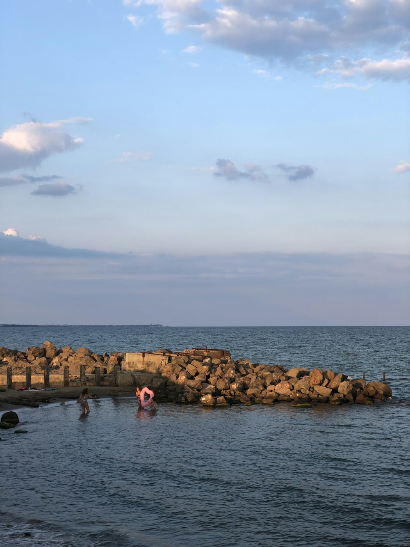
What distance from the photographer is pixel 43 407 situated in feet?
113

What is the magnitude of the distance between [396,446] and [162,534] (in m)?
14.4

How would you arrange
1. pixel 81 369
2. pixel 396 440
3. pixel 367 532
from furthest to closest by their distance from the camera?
1. pixel 81 369
2. pixel 396 440
3. pixel 367 532

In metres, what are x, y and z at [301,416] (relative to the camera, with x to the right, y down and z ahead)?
(5.69, 8.44, 32.22)

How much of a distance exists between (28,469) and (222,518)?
845 centimetres

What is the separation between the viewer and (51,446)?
24.2m

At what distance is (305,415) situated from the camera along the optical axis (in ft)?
107

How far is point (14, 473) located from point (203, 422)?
41.2 ft

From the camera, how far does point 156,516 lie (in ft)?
52.5

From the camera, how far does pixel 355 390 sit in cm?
3909

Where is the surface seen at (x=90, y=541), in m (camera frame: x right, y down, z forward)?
(-2.93, 6.85, 14.01)

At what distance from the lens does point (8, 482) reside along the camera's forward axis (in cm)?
1873

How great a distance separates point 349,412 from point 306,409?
2638 millimetres

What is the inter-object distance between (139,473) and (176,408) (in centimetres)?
1497

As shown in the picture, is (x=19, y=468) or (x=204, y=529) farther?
(x=19, y=468)

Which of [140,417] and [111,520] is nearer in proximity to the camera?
[111,520]

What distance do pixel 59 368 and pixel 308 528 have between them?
118ft

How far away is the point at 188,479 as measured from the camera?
19.6 m

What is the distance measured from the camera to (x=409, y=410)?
117 feet

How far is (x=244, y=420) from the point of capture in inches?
1217

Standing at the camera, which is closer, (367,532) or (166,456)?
(367,532)

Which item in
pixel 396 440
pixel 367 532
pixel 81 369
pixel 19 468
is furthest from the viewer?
pixel 81 369

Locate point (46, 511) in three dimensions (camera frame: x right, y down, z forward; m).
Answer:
(-4.65, 7.00, 16.09)
